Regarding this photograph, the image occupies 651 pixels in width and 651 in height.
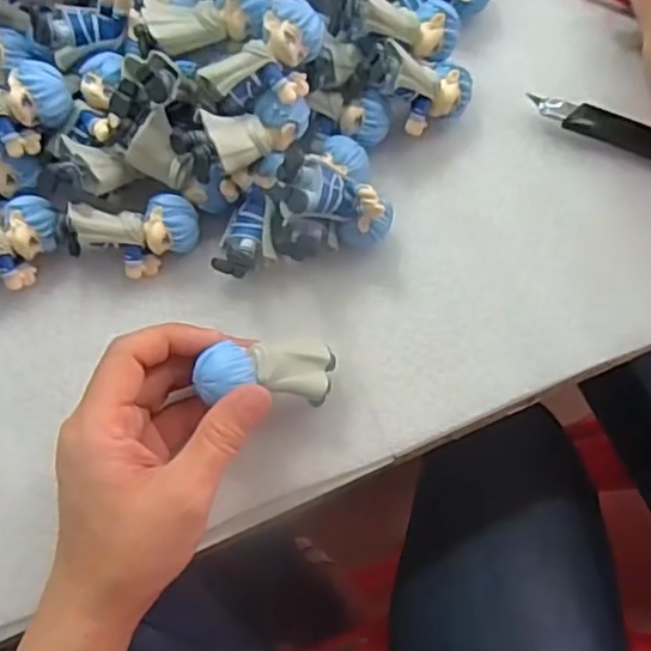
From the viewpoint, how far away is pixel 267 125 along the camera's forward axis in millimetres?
337

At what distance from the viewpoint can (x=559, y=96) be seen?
1.266 feet

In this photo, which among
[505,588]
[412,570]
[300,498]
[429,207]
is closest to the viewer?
[300,498]

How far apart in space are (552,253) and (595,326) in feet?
0.14

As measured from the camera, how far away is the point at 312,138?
0.36m

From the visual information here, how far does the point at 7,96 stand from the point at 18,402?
13.5 centimetres

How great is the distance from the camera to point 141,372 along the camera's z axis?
11.33 inches

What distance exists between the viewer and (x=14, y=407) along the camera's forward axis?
0.33 metres

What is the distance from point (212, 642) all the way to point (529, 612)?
0.752 feet

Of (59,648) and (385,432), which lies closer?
(59,648)

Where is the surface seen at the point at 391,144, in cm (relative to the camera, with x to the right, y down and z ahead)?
(3.5, -9.4, 38.0)

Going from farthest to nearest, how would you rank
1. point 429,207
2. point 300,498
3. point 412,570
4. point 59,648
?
1. point 412,570
2. point 429,207
3. point 300,498
4. point 59,648

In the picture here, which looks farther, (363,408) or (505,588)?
(505,588)

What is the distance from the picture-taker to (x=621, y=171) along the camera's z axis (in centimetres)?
37.1

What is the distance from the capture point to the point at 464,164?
1.239 feet

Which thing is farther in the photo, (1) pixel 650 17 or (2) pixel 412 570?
(2) pixel 412 570

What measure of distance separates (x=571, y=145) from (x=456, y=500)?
1.054 ft

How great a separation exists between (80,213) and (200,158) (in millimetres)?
61

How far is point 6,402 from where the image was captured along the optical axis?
1.100 ft

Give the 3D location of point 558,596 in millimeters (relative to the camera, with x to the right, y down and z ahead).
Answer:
(165, 192, 496)

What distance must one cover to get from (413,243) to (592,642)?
12.86 inches

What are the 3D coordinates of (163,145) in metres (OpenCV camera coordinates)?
(-0.073, -0.081, 0.334)

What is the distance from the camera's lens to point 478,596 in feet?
1.65
